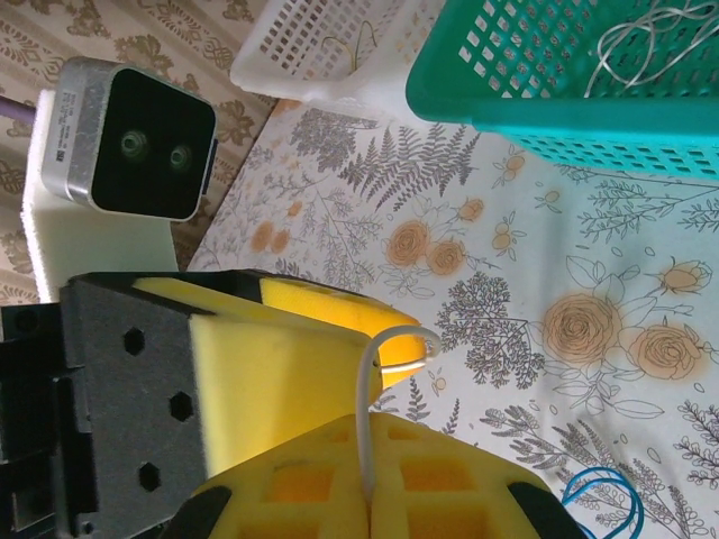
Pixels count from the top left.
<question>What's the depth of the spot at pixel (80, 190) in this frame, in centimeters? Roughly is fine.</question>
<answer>Approximately 12 centimeters</answer>
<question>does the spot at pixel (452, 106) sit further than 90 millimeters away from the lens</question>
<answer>Yes</answer>
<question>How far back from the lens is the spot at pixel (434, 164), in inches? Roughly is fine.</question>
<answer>Approximately 14 inches</answer>
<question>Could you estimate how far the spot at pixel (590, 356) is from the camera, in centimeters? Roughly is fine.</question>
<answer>Approximately 23 centimeters</answer>
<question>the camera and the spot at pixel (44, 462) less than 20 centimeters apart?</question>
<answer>Yes</answer>
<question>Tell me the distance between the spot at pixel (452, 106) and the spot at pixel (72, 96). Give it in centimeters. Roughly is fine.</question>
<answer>Approximately 16 centimeters</answer>
